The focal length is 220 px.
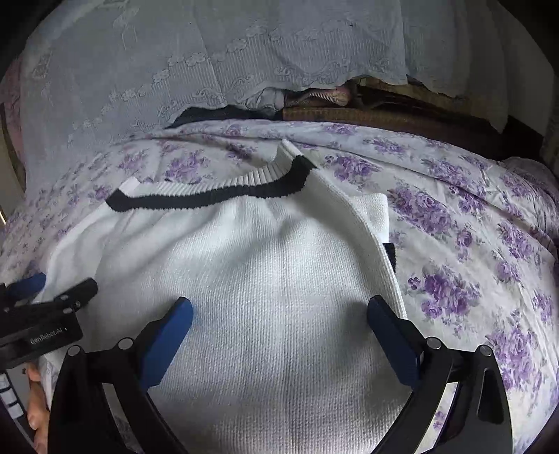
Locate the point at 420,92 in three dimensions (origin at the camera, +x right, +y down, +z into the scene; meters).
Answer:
(0.340, -0.357, 0.353)

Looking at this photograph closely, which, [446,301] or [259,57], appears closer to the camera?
[446,301]

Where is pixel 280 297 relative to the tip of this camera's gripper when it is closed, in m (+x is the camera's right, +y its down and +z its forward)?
(-0.002, -0.004, -0.013)

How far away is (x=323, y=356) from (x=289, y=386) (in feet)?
0.073

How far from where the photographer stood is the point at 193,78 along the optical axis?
39.9 cm

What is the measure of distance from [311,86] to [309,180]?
1.189ft

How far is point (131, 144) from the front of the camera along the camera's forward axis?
14.75 inches

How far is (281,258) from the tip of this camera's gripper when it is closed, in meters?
0.024

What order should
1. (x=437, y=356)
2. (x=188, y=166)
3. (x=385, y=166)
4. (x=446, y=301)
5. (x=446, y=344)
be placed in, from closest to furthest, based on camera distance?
(x=437, y=356), (x=446, y=344), (x=446, y=301), (x=385, y=166), (x=188, y=166)

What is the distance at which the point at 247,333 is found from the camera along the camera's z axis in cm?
10.2

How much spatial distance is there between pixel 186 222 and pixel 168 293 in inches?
3.20

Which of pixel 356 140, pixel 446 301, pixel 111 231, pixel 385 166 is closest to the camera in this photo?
pixel 446 301

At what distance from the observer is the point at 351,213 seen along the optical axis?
0.142m

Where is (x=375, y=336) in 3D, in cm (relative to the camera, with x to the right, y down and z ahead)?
(4.9, 5.2, 9.7)

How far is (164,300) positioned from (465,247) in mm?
243

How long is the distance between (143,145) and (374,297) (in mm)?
484

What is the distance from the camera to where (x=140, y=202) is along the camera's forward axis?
20.4cm

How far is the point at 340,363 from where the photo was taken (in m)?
0.090

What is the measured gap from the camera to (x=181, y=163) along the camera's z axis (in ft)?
0.935

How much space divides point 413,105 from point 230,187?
50.2 cm

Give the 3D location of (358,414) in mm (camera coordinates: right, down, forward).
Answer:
(36, 83, 71)

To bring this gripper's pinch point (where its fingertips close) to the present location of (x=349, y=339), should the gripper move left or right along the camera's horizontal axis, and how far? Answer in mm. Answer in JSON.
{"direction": "right", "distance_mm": 34}

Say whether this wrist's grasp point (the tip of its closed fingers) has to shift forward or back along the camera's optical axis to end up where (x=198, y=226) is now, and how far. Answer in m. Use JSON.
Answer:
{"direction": "forward", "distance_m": 0.037}

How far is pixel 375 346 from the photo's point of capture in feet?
0.305

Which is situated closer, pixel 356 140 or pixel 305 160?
pixel 305 160

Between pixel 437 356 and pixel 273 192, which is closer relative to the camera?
pixel 437 356

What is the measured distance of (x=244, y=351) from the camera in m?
0.096
